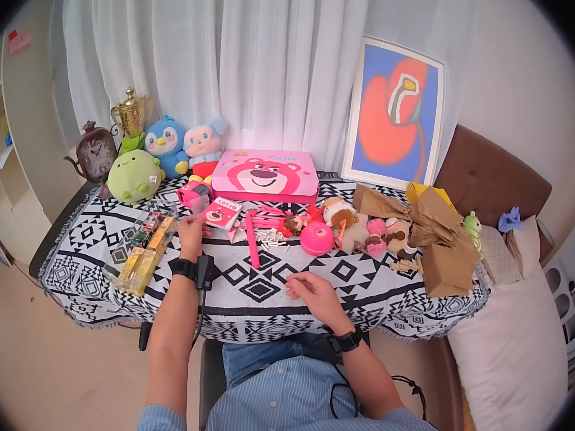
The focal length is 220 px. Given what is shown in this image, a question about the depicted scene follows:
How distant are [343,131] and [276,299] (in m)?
0.600

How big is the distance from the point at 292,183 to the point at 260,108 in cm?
28.3

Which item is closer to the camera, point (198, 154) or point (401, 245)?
point (401, 245)

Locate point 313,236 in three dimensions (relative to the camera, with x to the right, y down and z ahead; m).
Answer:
(0.059, 0.047, 0.506)

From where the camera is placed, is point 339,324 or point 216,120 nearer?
point 339,324

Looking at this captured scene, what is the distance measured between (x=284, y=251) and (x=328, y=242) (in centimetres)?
10.8

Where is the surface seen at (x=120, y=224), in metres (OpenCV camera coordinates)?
(-0.511, 0.022, 0.535)

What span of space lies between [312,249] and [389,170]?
47.1cm

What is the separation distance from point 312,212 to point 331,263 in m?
0.144

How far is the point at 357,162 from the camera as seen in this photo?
0.752m

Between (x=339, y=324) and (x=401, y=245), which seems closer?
(x=339, y=324)

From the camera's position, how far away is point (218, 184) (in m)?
0.597

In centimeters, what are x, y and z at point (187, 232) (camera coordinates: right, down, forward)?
(-22.1, 3.5, 44.9)

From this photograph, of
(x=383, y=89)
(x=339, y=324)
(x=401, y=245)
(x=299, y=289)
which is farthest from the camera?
(x=383, y=89)

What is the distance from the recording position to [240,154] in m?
0.727

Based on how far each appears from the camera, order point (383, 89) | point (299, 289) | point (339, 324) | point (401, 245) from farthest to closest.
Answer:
point (383, 89), point (401, 245), point (299, 289), point (339, 324)

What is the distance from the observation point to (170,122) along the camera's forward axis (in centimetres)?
62.1

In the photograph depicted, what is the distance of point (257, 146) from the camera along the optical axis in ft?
2.503

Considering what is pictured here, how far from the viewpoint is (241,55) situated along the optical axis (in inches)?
20.74

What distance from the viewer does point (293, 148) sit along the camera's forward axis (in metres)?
0.782

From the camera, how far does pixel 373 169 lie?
75.6 cm

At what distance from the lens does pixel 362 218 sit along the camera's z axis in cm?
56.9

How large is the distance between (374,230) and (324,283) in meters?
0.237
